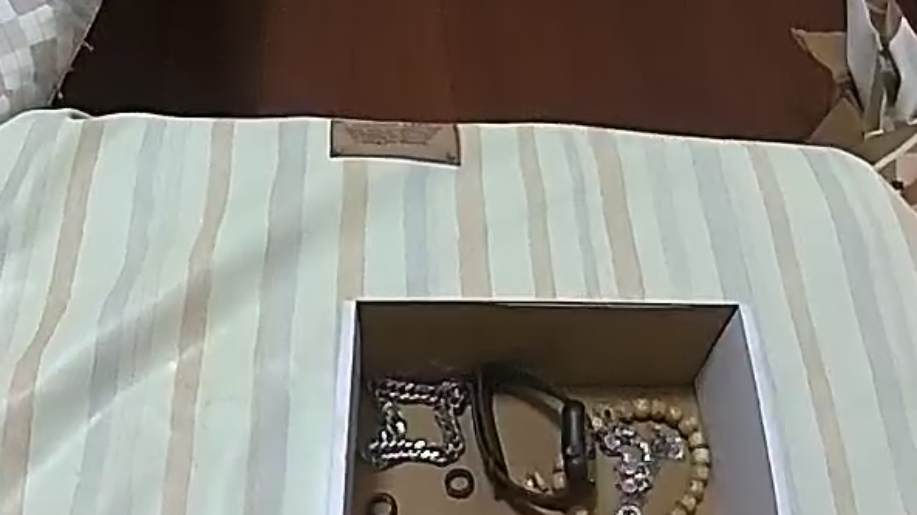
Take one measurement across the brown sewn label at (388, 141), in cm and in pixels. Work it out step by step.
True size: about 7.5 cm
Endpoints: (332, 138), (460, 145)
Size in the image = sqrt((460 - 332)^2 + (145 - 138)^2) = 128 px
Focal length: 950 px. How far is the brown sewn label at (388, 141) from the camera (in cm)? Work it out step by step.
Distance from the camera = focal length * true size / size in the image = 950 * 7.5 / 128 = 55.7 cm
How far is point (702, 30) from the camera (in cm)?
129.0
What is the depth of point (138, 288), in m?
0.492
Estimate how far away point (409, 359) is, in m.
0.440
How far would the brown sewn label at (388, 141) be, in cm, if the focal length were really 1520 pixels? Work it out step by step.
Distance from the camera = focal length * true size / size in the image = 1520 * 7.5 / 128 = 89.1 cm
